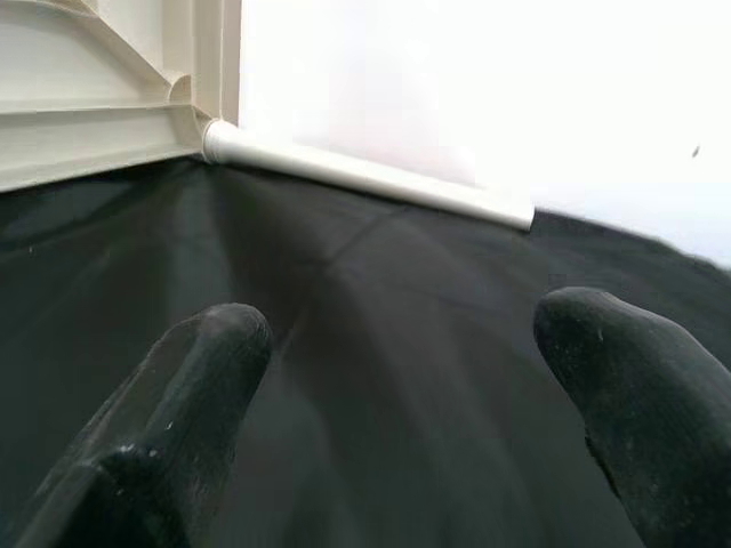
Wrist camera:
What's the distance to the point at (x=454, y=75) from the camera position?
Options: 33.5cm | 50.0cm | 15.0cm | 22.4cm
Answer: 50.0cm
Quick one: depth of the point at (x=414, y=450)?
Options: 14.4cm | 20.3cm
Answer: 20.3cm
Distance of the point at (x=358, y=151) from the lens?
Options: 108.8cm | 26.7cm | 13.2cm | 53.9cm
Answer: 53.9cm
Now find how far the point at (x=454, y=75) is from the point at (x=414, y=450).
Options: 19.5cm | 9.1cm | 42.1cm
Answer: 42.1cm
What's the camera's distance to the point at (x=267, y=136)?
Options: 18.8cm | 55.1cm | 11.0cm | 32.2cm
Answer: 55.1cm
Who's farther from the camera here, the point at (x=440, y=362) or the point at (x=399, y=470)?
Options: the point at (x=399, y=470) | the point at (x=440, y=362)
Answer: the point at (x=440, y=362)
